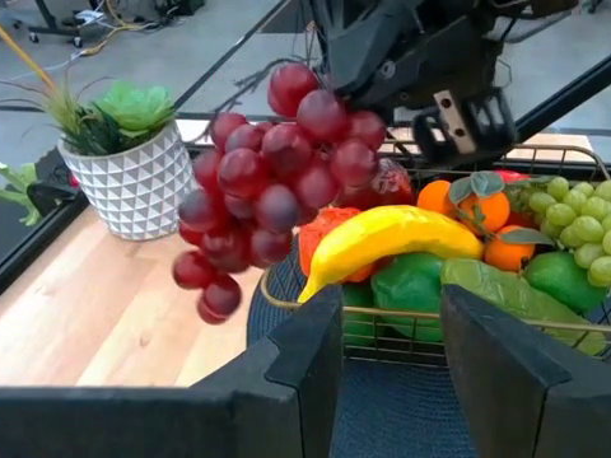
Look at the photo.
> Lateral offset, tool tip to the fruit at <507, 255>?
Around 11.7 centimetres right.
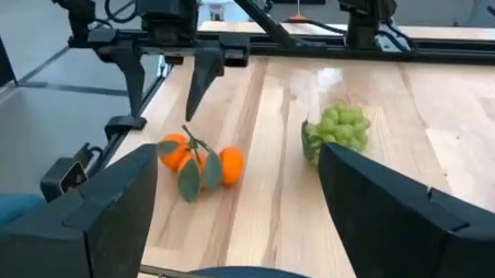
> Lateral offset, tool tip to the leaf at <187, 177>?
Around 2.9 centimetres left.
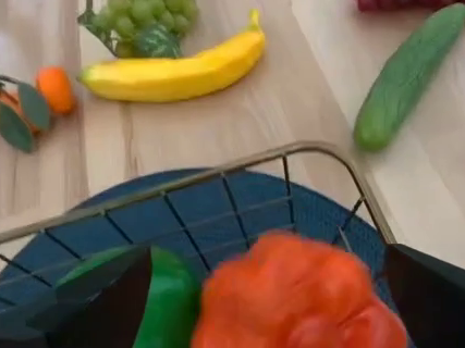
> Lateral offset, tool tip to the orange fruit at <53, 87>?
Around 17.9 centimetres left.
